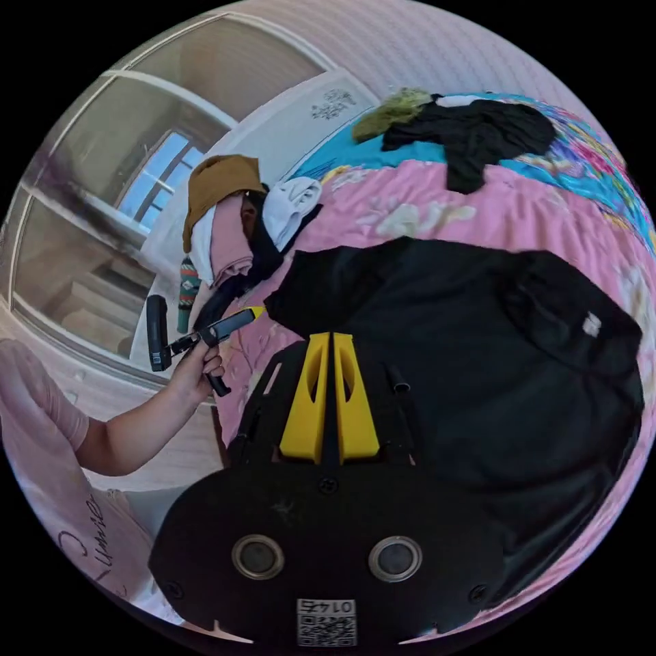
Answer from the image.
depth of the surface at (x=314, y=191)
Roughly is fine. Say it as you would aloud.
Three hundred eighty-six millimetres
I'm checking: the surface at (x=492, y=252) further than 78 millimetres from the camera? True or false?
True
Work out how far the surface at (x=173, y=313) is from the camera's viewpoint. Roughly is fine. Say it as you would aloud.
Nine hundred fifteen millimetres
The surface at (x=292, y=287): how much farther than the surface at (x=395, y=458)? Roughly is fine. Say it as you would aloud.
Two hundred ninety millimetres
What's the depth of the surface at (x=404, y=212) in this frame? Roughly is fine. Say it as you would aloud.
Two hundred thirty-nine millimetres
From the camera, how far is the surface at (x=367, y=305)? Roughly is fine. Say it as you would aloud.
Two hundred thirty-two millimetres
